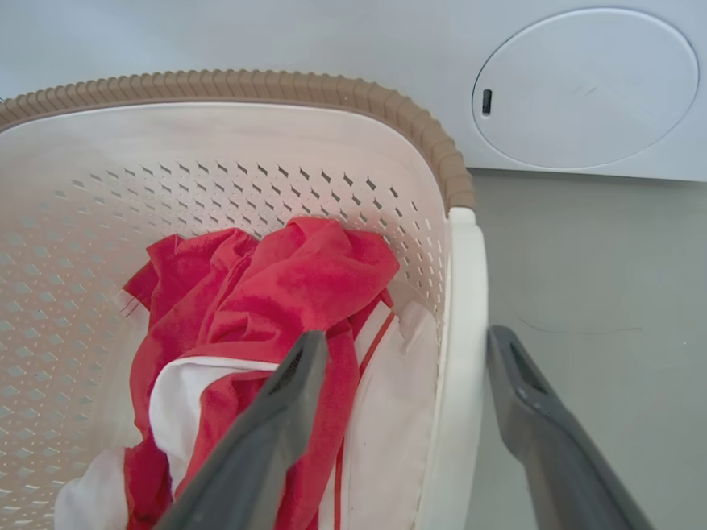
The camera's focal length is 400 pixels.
Give me the range from the camera to the spot at pixel column 62, row 329.
A) 29 centimeters
B) 15 centimeters
A
Which is nearest the camera out of the spot at pixel column 230, row 507 and the spot at pixel column 352, row 213?
A) the spot at pixel column 352, row 213
B) the spot at pixel column 230, row 507
B
Measure how far the spot at pixel column 624, row 175 and the spot at pixel column 25, row 474 are from each other.
A) 42 centimeters
B) 119 centimeters
C) 70 centimeters
A
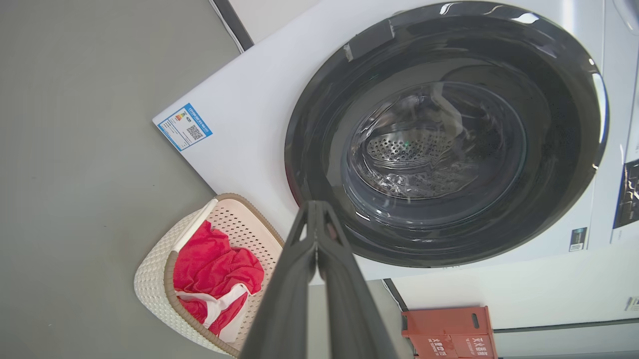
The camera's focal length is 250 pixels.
Give me the range from the camera to the spot at pixel column 277, row 113.
A) 24 centimeters
B) 43 centimeters
C) 79 centimeters
D) 13 centimeters
B
Measure how far the spot at pixel column 115, row 199 and the spot at pixel column 187, row 100 are from each other.
A) 12 centimeters
B) 22 centimeters
B
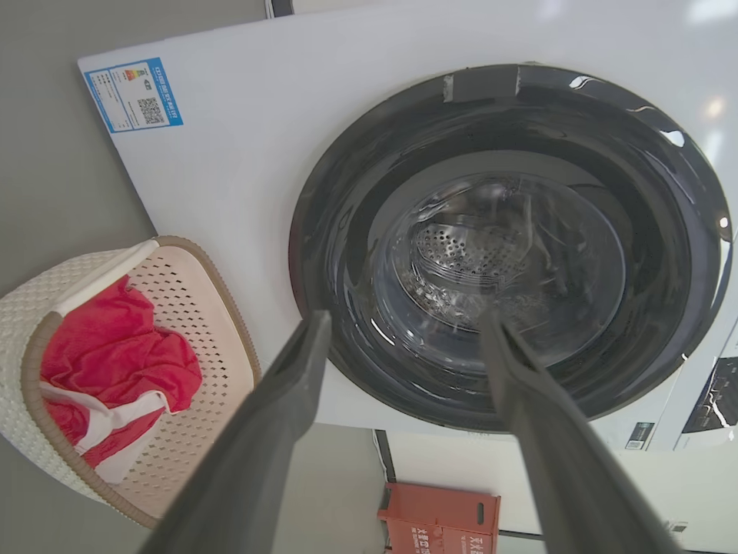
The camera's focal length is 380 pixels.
Give me the range from the camera to the spot at pixel column 691, row 413.
A) 51 centimeters
B) 25 centimeters
A
Measure how far the spot at pixel column 691, row 413 and the spot at pixel column 171, row 407 are from each other.
A) 73 centimeters
B) 39 centimeters
A
